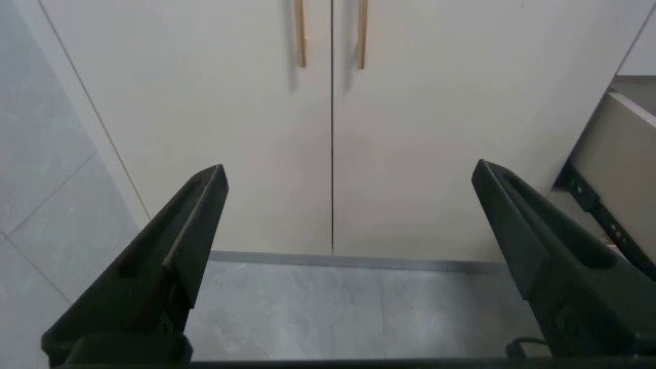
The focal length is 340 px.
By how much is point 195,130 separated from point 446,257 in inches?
24.28

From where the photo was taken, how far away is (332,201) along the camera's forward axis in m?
0.69

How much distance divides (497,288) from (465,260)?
15.0 centimetres

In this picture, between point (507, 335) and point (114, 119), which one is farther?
point (507, 335)

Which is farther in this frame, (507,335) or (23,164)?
(507,335)

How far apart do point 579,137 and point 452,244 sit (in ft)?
1.07

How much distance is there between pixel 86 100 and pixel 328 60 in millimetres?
408

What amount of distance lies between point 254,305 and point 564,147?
2.429 ft

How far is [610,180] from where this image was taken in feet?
1.65

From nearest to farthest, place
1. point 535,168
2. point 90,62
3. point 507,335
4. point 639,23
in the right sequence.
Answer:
point 639,23 → point 90,62 → point 535,168 → point 507,335

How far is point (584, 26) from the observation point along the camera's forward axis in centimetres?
44.0

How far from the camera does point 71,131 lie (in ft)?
1.84

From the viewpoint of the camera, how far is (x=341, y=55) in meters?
0.48

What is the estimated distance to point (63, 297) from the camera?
21.97 inches

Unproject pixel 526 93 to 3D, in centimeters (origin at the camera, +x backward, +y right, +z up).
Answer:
(-50.7, 30.9, 14.6)

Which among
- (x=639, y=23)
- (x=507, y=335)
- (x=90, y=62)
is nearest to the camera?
(x=639, y=23)

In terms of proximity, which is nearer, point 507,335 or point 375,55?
point 375,55

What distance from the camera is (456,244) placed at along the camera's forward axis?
76.0 centimetres

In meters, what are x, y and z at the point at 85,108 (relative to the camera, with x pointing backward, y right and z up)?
(-0.560, -0.404, 0.136)

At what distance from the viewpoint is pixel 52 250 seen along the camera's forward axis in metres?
0.54

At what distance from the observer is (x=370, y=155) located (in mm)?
602

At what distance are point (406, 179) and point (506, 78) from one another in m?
0.24

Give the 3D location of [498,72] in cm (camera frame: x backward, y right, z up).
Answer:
(-48.8, 25.6, 17.2)
